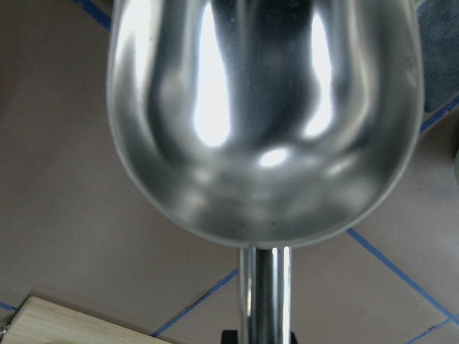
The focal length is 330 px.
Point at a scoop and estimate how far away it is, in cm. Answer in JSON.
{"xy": [265, 117], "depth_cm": 12.9}
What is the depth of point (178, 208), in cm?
11.9
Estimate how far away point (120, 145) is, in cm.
12.4
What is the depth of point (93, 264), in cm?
42.9
